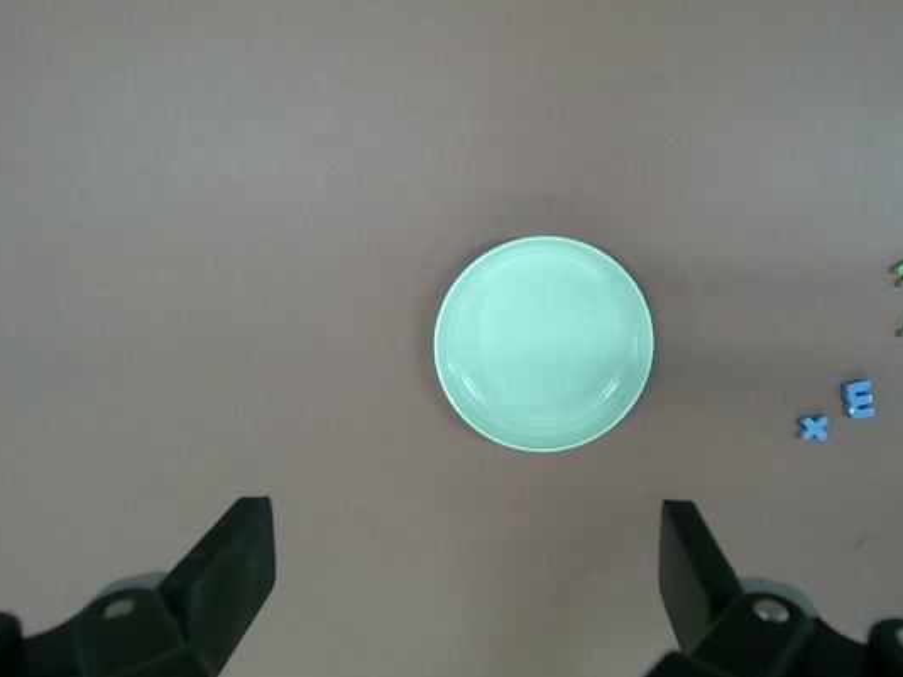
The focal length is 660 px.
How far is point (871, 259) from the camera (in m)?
0.625
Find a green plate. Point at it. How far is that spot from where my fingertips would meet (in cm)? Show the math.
Where the fingertips would meet: pixel (466, 538), depth ≈ 16.4 cm
Green plate: pixel (543, 346), depth ≈ 61.6 cm
Ahead = object depth - fingertip depth = 61.6 - 16.4 = 45.2 cm
Right of the fingertips ≈ 4.4 cm
Down from the fingertips ≈ -1.0 cm
Distance = √(ahead² + right² + down²) = √(45.2² + 4.4² + (-1.0)²) = 45.4 cm
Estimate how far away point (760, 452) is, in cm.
64.5
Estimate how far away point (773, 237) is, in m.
0.618
